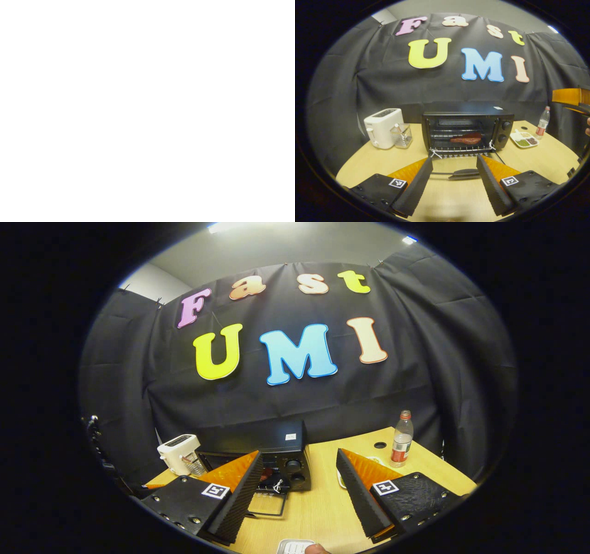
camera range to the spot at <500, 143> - 36 cm
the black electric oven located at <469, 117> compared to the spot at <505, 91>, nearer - The black electric oven located at <469, 117>
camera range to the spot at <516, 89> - 69 cm
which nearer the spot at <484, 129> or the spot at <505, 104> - The spot at <484, 129>
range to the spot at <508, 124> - 32 cm
